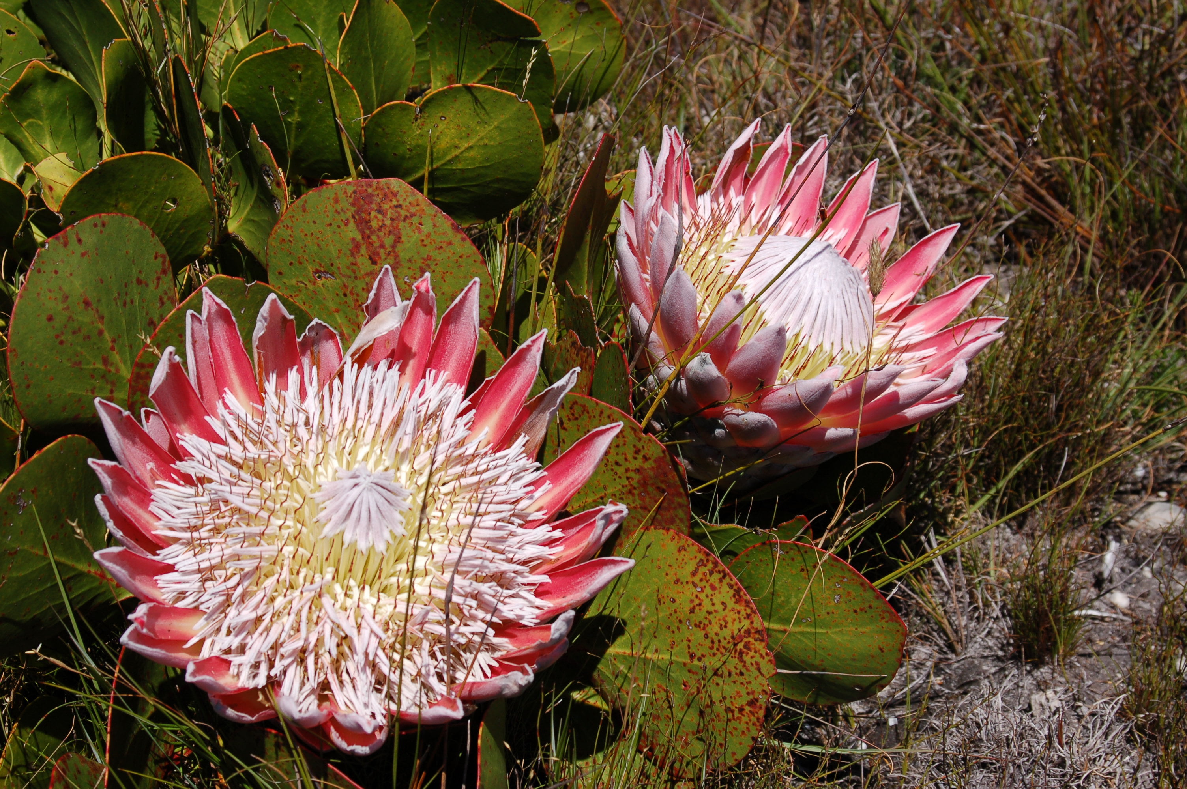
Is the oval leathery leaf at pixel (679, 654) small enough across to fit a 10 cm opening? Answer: yes
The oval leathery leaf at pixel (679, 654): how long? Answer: approx. 9.5 cm
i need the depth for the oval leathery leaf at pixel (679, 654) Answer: approx. 47.9 cm
